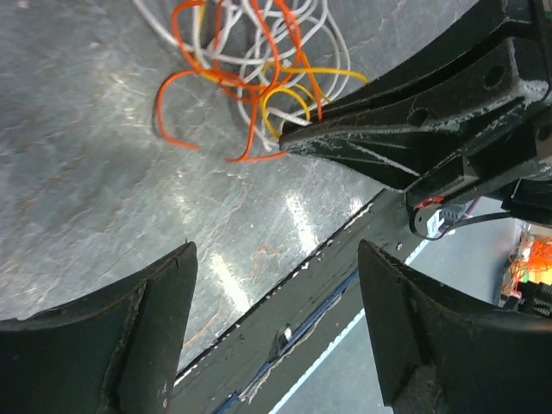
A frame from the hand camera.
The spot at (530,218) is it farther from camera than the spot at (112,28)?
A: Yes
B: No
A: Yes
How much is the distance from the spot at (454,278) to the spot at (330,299)?
A: 12.3 inches
B: 6.2 inches
C: 24.4 inches
A: 12.3 inches
How far is the spot at (109,42) from where the picture was taken?
A: 3.0 inches
B: 6.0 inches
B: 6.0 inches
What distance separates the spot at (65,54) from the camera?
A: 3.8 inches
B: 5.6 inches
B: 5.6 inches
Judging from the image, how far is the spot at (530,218) from the spot at (65,54)?
A: 7.0 inches
B: 15.3 inches
C: 4.8 inches
D: 10.4 inches
B: 15.3 inches
Could you estimate how far the spot at (330,299) is from the camera?
A: 7.5 inches
B: 12.8 inches
B: 12.8 inches
